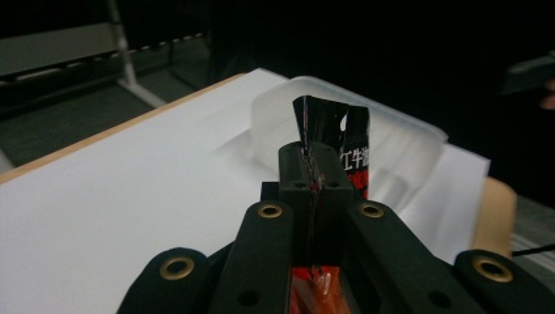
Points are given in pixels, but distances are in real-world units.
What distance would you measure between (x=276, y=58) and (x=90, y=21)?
1023mm

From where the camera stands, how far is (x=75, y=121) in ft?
4.894

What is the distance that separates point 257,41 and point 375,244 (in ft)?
4.532

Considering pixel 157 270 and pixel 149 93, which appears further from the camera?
pixel 149 93

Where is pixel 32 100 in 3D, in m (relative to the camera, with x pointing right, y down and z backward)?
(-1.394, -0.325, -1.599)

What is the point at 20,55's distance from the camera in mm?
1299

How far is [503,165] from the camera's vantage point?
993mm

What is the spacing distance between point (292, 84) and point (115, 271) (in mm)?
330

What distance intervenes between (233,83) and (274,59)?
0.774m

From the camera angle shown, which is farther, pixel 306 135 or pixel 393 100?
pixel 393 100

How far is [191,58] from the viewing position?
2.135 m

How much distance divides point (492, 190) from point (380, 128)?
0.225m

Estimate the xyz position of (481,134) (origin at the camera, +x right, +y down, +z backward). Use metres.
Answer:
(0.699, -0.080, -0.969)

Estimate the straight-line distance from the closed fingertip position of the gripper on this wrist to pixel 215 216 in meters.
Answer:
0.253

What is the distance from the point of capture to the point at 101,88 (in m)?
1.752

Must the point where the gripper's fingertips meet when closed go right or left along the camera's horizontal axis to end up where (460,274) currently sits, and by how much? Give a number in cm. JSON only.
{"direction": "right", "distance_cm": 2.7}

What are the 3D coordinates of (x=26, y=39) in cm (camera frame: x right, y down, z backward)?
(-114.3, -53.6, -128.8)

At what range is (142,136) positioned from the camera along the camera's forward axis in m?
0.443

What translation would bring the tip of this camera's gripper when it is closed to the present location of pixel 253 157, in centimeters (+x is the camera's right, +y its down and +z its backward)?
(-4.6, -0.7, -31.5)

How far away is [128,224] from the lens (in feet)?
1.061

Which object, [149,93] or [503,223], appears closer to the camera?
[503,223]

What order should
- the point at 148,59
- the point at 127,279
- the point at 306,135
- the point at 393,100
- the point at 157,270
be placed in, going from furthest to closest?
the point at 148,59, the point at 393,100, the point at 127,279, the point at 306,135, the point at 157,270

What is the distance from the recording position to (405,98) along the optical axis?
1048 millimetres

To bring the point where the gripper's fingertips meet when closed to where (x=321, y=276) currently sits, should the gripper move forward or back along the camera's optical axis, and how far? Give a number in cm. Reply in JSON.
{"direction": "back", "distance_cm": 2.0}

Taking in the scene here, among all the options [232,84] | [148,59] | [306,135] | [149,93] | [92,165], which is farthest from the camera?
[148,59]

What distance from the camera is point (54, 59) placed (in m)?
1.395
